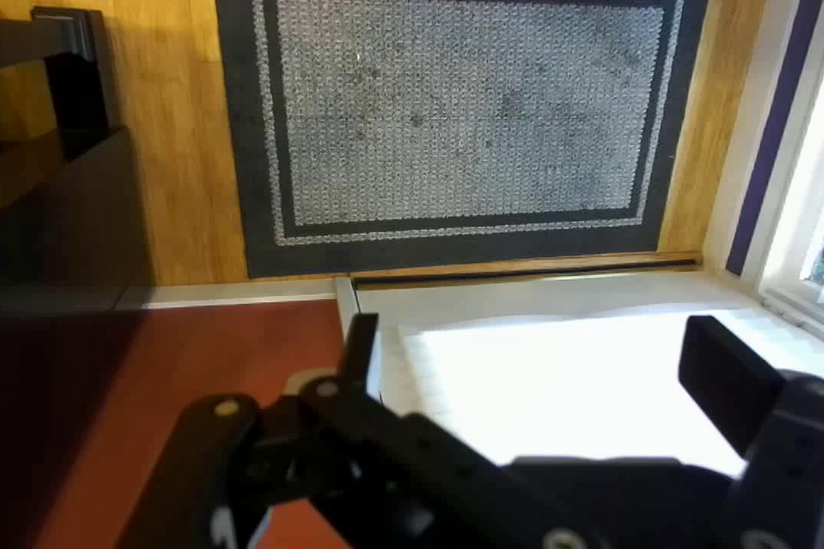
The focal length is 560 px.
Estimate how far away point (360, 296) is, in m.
1.42
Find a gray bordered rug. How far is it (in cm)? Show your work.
Position in the image: (468, 122)
Endpoints: (233, 138), (674, 138)
Size in pixels = 674 - 233 = 441 px
Actual size ≈ 114.8 cm
Distance from the camera = focal length × actual size / size in pixels = 560 × 114.8 / 441 = 145.8 cm
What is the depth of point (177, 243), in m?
1.35
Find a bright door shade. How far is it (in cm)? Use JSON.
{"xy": [545, 390], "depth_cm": 111.9}
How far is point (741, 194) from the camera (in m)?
1.57
